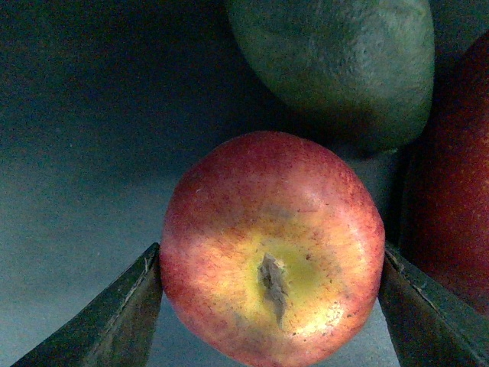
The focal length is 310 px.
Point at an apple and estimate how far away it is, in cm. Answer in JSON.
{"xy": [267, 244], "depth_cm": 7.5}
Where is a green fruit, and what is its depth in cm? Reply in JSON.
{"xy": [337, 69], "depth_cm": 8.3}
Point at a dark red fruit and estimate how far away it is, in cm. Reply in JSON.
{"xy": [458, 168], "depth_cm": 8.7}
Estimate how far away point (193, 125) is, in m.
0.132
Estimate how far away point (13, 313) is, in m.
0.148
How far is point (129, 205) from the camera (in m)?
0.138
